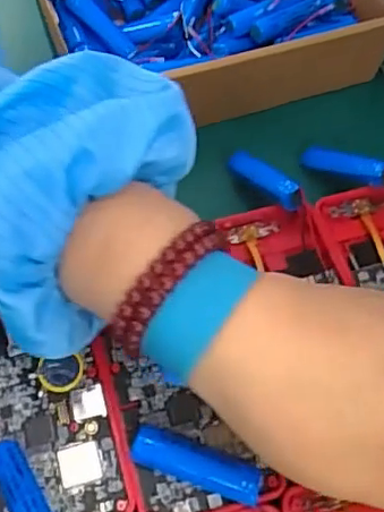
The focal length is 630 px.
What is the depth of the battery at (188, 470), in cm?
25.9
